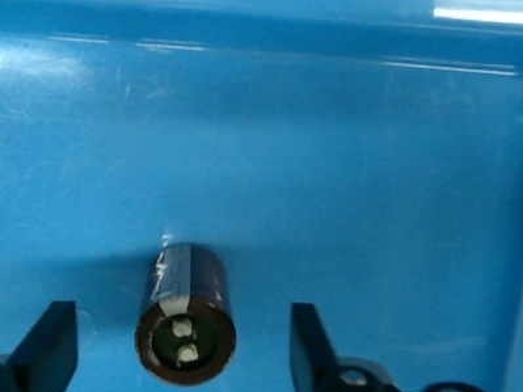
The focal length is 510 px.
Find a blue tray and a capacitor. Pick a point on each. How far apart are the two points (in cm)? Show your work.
Blue tray: pixel (395, 152), depth ≈ 18.4 cm
Capacitor: pixel (185, 336), depth ≈ 14.7 cm
Gap in the image plane ≈ 9.1 cm
Depth gap = 18.4 − 14.7 = 3.7 cm
Distance = √(gap in the image plane² + depth gap²) = √(9.1² + 3.7²) = 9.8 cm
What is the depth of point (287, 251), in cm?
18.9
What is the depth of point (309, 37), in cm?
16.1
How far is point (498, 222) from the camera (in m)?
0.190
